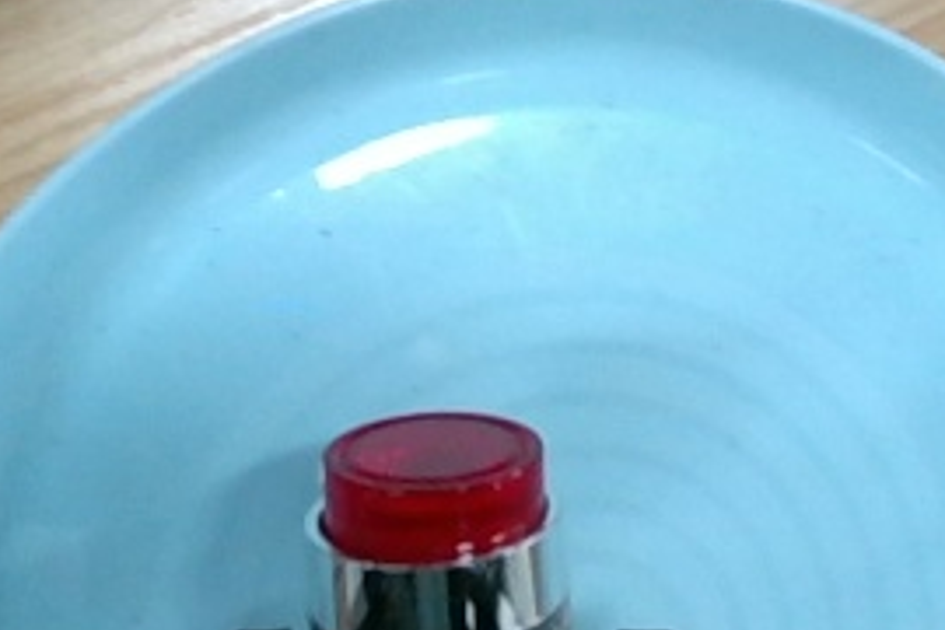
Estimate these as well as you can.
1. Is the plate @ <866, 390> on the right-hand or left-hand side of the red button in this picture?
right
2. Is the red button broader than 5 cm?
No.
